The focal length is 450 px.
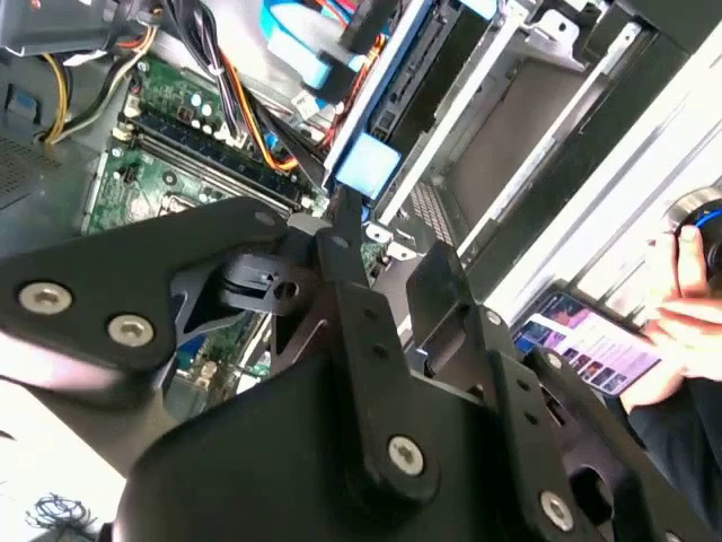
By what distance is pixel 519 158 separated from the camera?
259 mm

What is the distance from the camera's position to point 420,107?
0.680ft

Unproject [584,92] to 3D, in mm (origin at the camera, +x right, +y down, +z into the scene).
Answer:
(95, -75, 187)

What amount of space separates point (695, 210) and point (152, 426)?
17.50 inches

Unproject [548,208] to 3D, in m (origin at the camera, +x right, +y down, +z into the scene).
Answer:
(0.088, -0.028, 0.206)

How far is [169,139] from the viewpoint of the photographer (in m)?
0.327

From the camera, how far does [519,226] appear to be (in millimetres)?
211

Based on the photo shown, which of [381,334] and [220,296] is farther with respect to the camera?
[220,296]

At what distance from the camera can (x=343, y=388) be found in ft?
0.236

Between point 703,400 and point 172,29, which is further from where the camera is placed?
point 703,400

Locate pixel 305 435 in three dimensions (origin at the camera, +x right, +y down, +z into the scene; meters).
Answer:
(-0.008, 0.024, 0.065)

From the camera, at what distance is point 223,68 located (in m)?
0.271

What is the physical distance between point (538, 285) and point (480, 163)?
17.2cm

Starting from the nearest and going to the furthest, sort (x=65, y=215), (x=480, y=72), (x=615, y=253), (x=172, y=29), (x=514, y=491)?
(x=514, y=491), (x=480, y=72), (x=172, y=29), (x=65, y=215), (x=615, y=253)

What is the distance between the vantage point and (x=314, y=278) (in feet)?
0.353

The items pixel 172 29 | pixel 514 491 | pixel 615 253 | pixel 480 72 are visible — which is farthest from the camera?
pixel 615 253

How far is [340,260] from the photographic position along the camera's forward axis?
109 mm

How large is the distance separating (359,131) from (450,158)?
6.68 inches

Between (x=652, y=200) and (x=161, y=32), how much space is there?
1.378 ft

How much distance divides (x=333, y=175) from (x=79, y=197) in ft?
0.848

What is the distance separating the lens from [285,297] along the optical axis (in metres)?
0.112

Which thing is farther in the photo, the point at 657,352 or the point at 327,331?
the point at 657,352

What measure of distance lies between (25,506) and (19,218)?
6.867 feet
